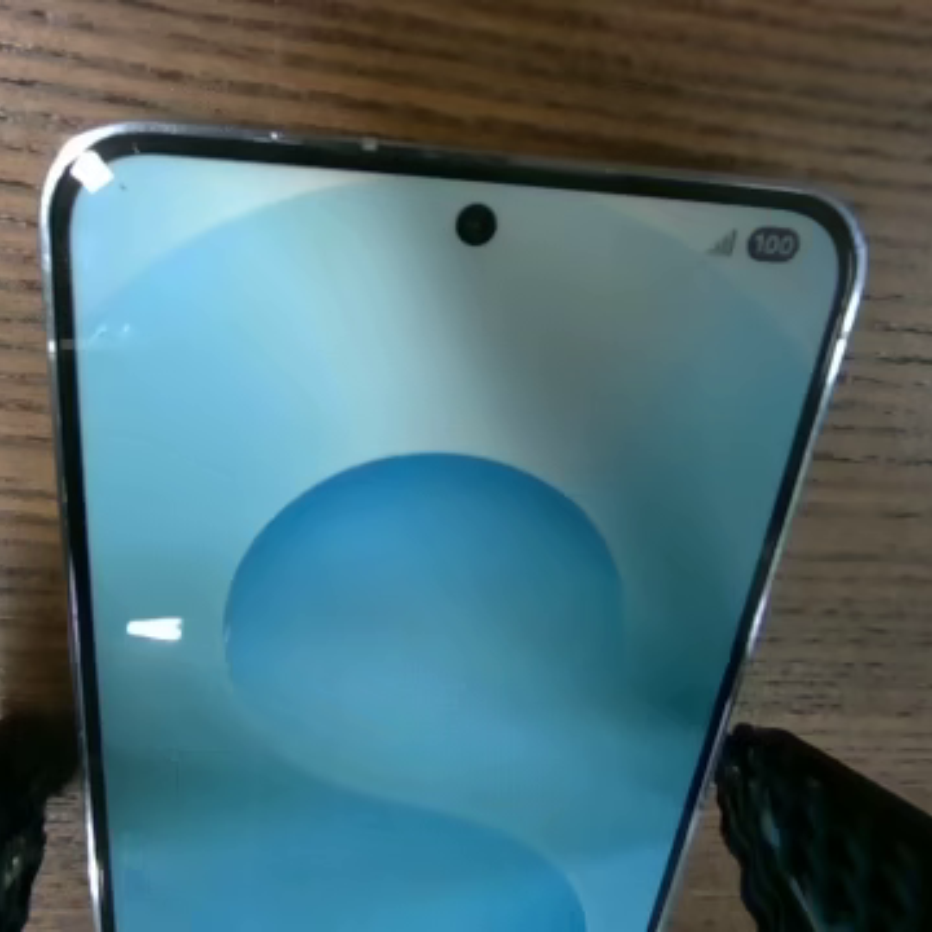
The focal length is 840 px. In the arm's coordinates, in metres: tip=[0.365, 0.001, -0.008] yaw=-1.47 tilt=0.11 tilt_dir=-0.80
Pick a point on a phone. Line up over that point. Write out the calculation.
Phone: pixel (446, 371)
Where the gripper would land: (391, 765)
Gap right in the picture ≈ 0.004 m
Gap up in the picture ≈ 0.047 m
Picture right, in the arm's axes = (cos(yaw), sin(yaw)) = (cos(-1.47), sin(-1.47)) = (0.101, -0.995)
Picture up, in the arm's axes = (-sin(yaw), cos(yaw)) = (0.995, 0.101)
Move = gap right × picture right + gap up × picture up = 0.004 × (0.101, -0.995) + 0.047 × (0.995, 0.101) = (0.047, 0.001) m
Target = tip + move = (0.365, 0.001) + (0.047, 0.001) = (0.412, 0.002) m
Length of the move = √(0.047² + 0.001²) = 0.047 m
Lined up before the move (within 0.02 m)? 0.047 ≥ 0.02, so no
